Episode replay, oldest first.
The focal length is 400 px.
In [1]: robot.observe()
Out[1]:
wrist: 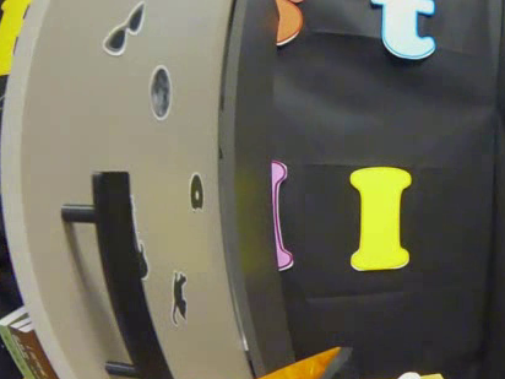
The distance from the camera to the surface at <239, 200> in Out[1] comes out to 52.0cm.
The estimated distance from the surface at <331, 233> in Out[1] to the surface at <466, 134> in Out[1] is 48.8cm.
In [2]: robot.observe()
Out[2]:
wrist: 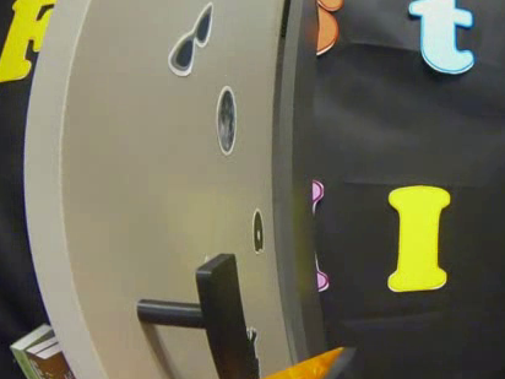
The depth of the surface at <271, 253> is 41.4cm.
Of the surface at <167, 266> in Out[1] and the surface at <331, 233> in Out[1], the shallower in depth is the surface at <167, 266> in Out[1].
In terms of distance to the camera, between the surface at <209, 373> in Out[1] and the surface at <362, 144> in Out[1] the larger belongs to the surface at <362, 144> in Out[1].
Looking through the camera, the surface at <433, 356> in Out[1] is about 101.6cm away.
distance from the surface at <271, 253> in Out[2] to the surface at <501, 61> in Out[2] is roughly 91.1cm
